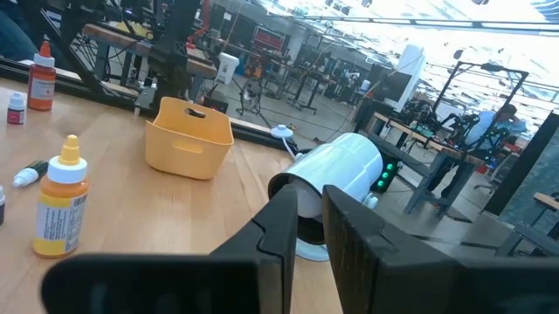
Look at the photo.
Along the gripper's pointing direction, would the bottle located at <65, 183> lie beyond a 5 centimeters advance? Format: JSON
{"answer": true}
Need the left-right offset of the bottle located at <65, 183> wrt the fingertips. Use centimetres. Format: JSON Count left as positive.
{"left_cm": 18.7}
